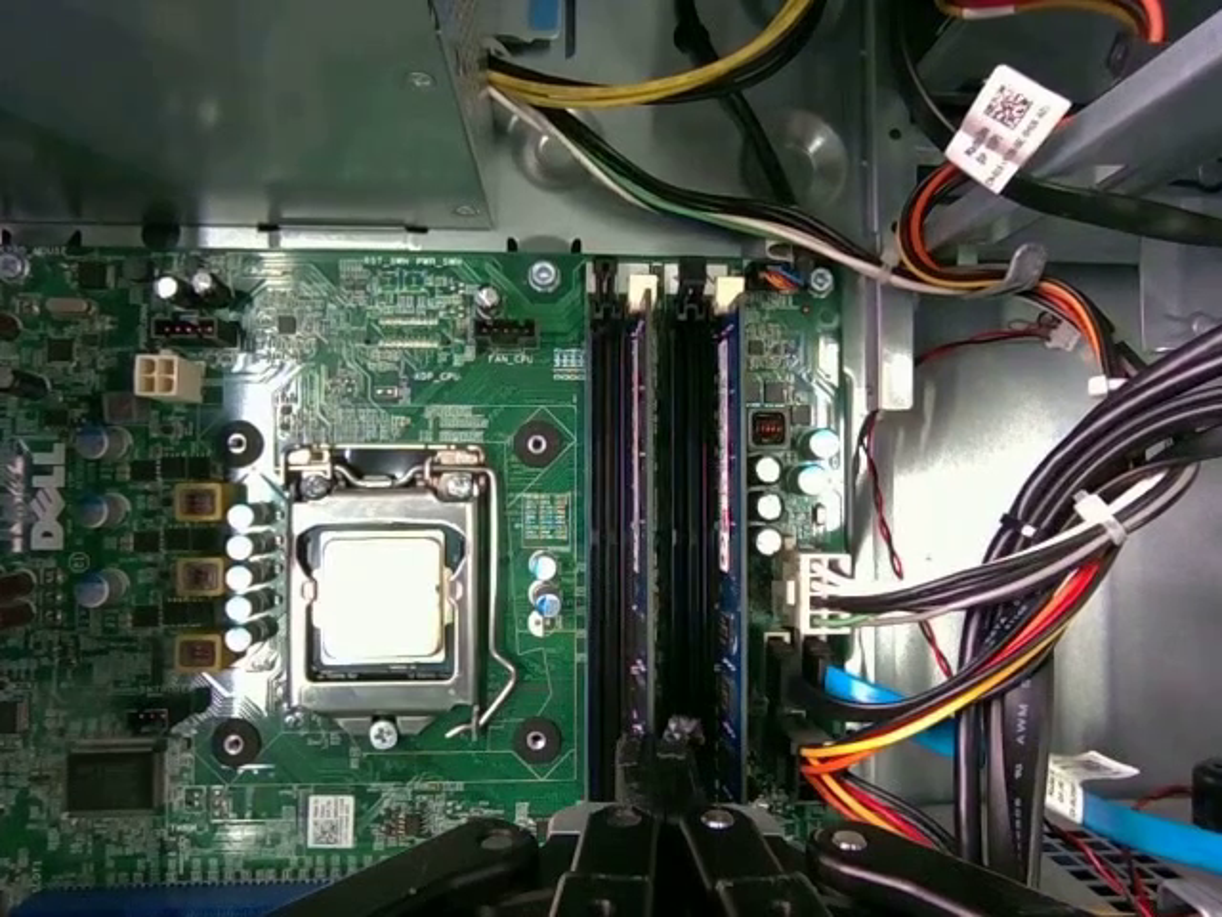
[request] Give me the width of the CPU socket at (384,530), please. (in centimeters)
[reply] 4.7
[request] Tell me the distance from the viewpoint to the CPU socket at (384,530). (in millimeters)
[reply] 187
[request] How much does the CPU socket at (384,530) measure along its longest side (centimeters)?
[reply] 6.6
